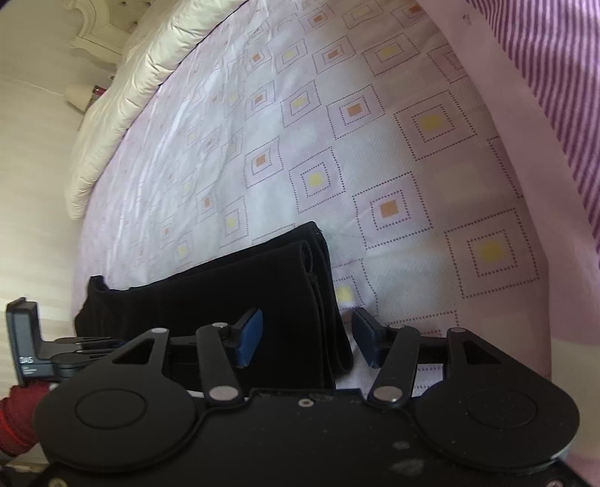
At which pixel can you see a white quilt, and how far away, in centimetres?
Answer: [124, 93], 53.4 cm
Check which of the bed sheet at [375, 149] and the spot at pixel [421, 315] is farther from the camera. Tell me briefly.
Answer: The bed sheet at [375, 149] is deeper.
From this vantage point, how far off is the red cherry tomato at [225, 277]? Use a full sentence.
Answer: The camera can't see the red cherry tomato from here.
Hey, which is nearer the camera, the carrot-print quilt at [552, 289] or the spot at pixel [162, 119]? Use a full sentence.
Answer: I can't answer that: there isn't a carrot-print quilt in the photo.
Estimate the camera's range to the spot at pixel [359, 203]. Tell me briefly.
Answer: 15.9 cm, roughly.
